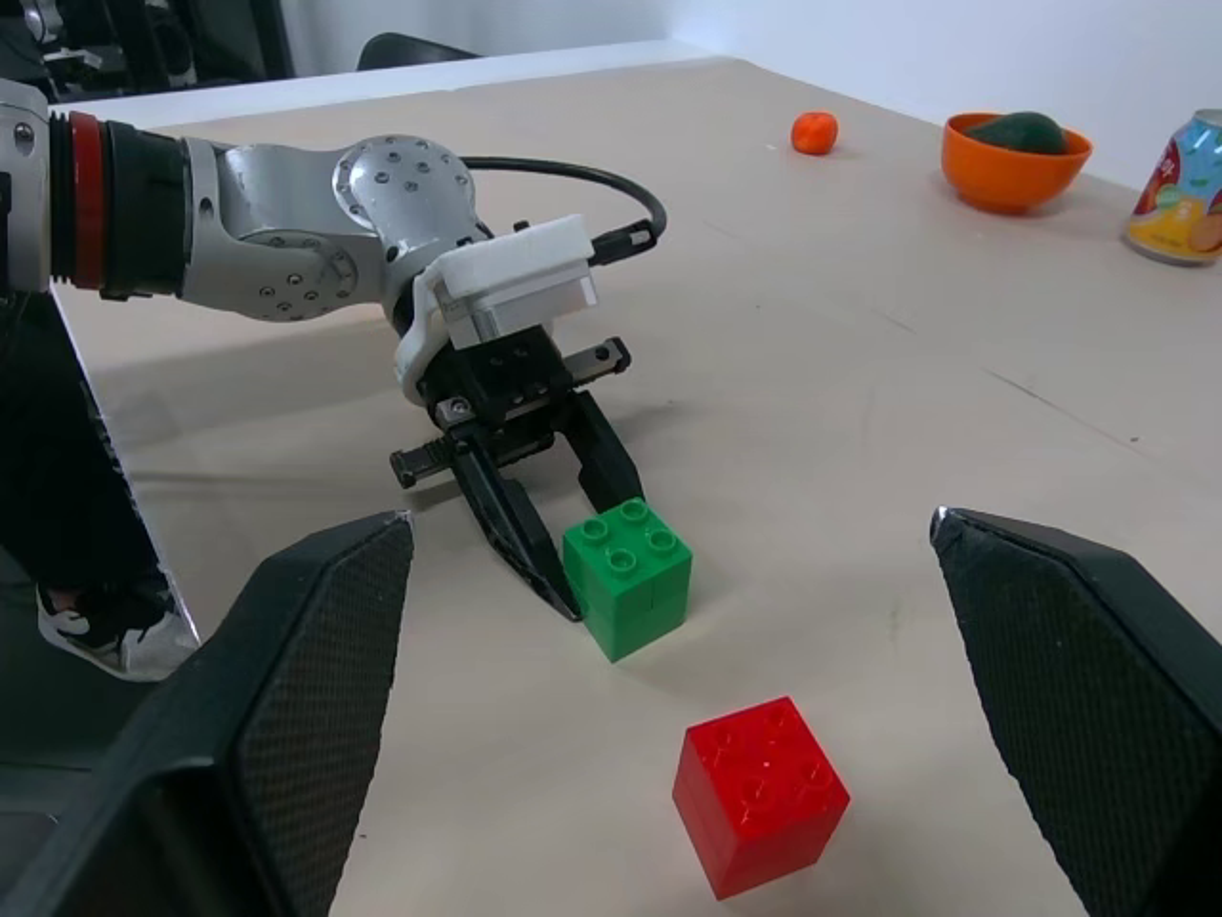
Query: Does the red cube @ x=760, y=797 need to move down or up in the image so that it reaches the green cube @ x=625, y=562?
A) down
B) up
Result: B
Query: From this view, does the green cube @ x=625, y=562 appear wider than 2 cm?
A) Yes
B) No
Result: A
